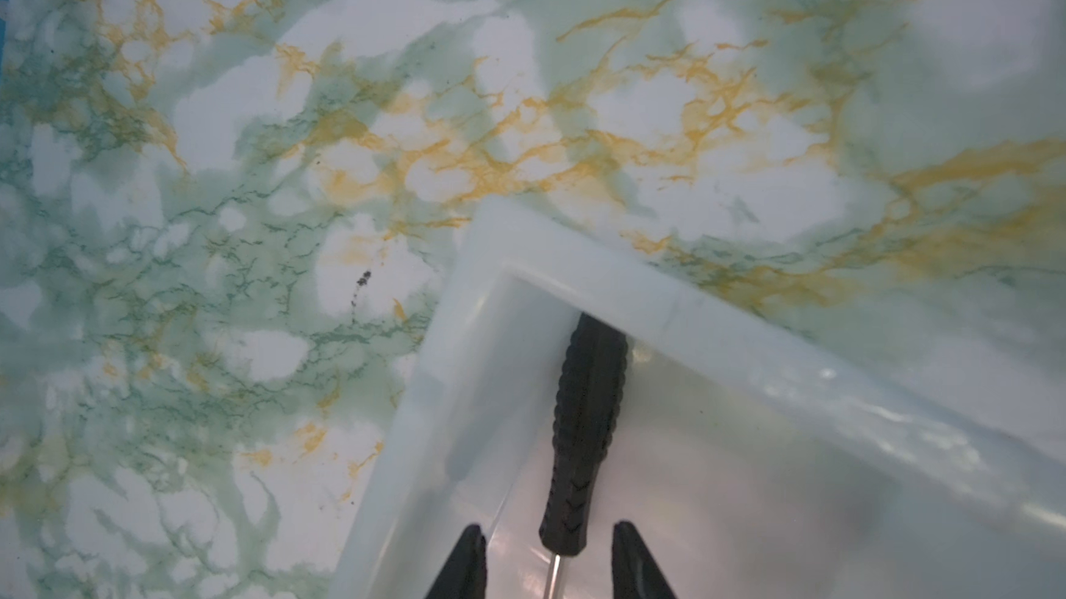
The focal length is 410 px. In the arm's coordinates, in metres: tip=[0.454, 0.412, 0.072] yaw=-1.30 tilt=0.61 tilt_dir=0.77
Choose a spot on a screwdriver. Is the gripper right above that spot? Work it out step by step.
Screwdriver: at (583, 410)
Going straight down, the gripper lands at: (568, 491)
Offset right in the picture ~ 0.005 m
Offset up in the picture ~ 0.023 m
Picture right, in the arm's axes = (cos(yaw), sin(yaw)) = (cos(-1.30), sin(-1.30)) = (0.267, -0.964)
Picture up, in the arm's axes = (-sin(yaw), cos(yaw)) = (0.964, 0.267)
Move = offset right * picture right + offset up * picture up = 0.005 * (0.267, -0.964) + 0.023 * (0.964, 0.267) = (0.024, 0.001) m
New position = tip + move = (0.454, 0.412) + (0.024, 0.001) = (0.478, 0.413) m
Length of the move = sqrt(0.024**2 + 0.001**2) = 0.024 m
Lined up (within 0.02 m)? 0.024 >= 0.02, so no
